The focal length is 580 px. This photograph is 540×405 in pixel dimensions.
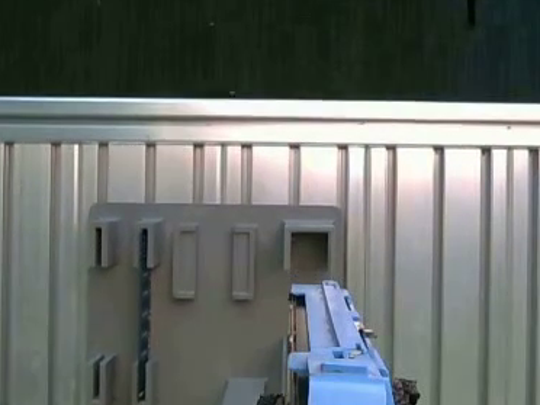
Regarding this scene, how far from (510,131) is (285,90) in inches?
33.52

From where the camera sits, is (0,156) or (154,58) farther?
(154,58)

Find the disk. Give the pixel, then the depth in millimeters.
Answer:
[336, 363], 147 millimeters

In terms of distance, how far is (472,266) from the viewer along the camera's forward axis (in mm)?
470

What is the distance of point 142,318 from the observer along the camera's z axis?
464 millimetres

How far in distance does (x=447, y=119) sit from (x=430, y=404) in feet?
0.776

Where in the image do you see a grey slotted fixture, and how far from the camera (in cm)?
(214, 305), 46.9 cm

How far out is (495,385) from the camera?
473 mm

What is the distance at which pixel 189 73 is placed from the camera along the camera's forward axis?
4.231 feet

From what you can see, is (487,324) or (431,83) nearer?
(487,324)

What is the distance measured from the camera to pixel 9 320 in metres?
0.489

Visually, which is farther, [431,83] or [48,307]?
[431,83]

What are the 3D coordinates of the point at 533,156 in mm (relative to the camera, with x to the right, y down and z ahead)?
(221, -39, 468)

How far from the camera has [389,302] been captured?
18.68 inches

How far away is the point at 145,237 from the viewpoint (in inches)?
17.91

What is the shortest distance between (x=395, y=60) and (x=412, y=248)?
2.890 ft

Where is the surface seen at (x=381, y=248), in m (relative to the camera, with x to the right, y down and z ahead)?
(0.092, 0.038, 0.473)

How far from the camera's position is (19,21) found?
1.309 meters

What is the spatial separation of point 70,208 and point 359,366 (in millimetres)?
386
